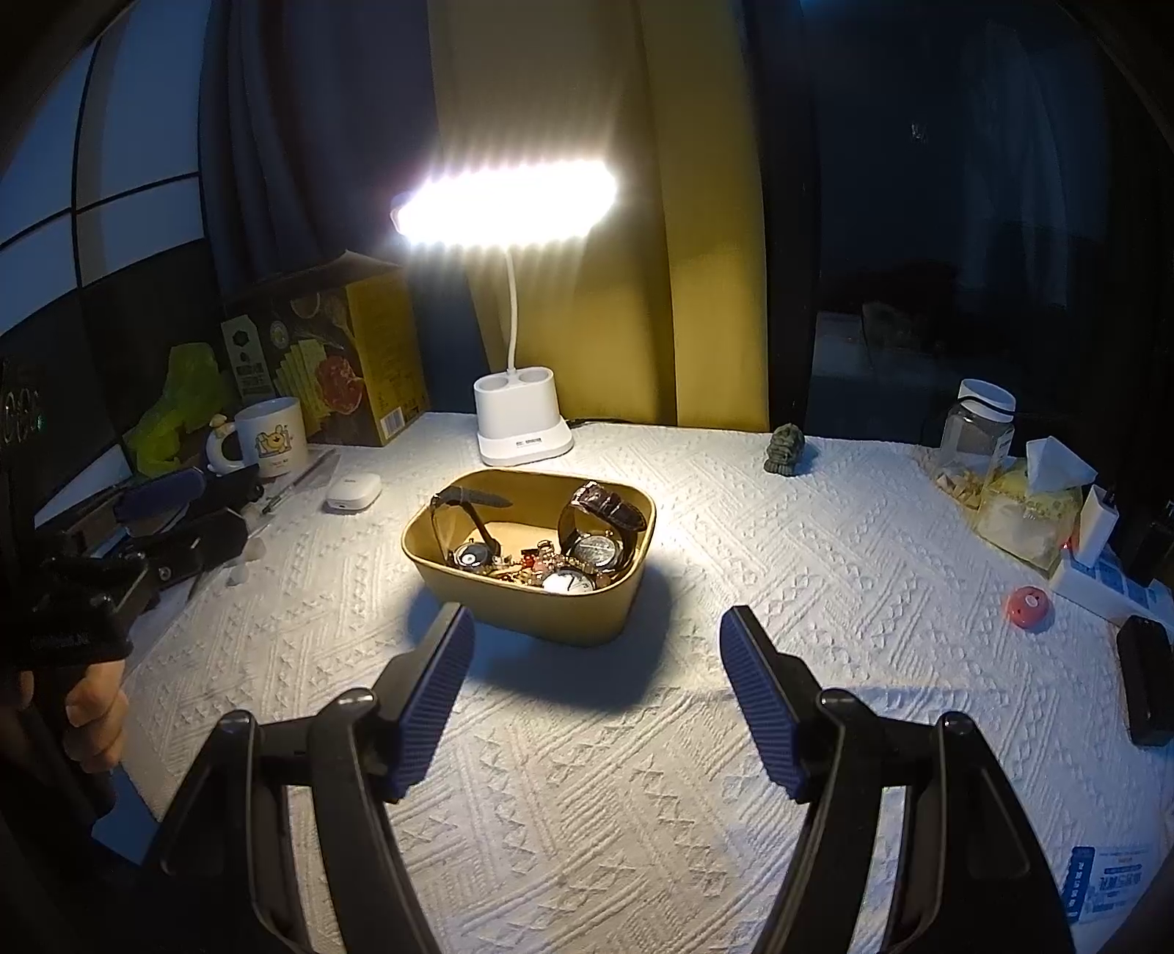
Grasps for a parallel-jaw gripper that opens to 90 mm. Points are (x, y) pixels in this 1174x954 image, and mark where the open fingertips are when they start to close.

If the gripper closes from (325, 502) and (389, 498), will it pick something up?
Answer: Yes

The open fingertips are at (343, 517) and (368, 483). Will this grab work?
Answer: Yes

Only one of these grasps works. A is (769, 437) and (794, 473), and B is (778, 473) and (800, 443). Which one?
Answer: B

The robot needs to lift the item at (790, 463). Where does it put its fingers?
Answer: [[780, 478], [809, 443]]

